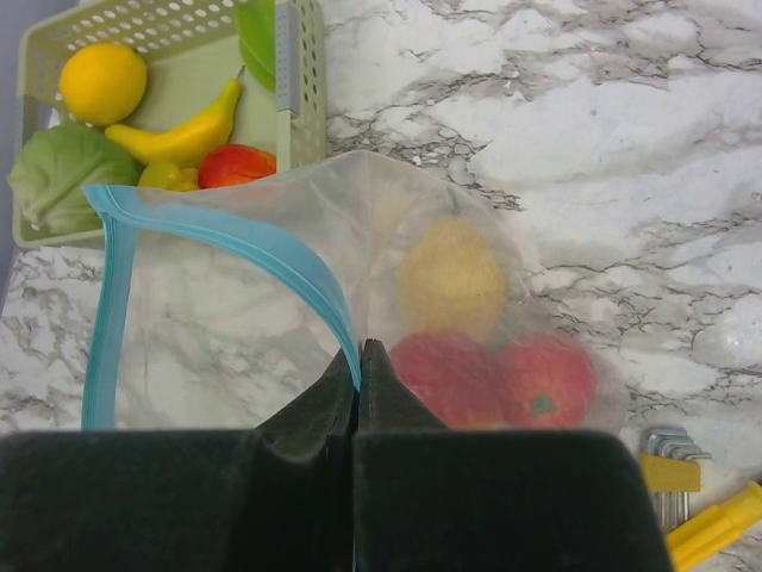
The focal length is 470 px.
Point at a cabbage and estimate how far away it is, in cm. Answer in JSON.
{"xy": [64, 157], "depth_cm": 39.1}
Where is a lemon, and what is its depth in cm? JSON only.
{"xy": [104, 78], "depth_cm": 43.0}
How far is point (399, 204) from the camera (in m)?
0.370
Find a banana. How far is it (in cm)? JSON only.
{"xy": [186, 143], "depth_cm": 41.1}
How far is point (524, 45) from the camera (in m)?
0.346
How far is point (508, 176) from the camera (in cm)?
34.3
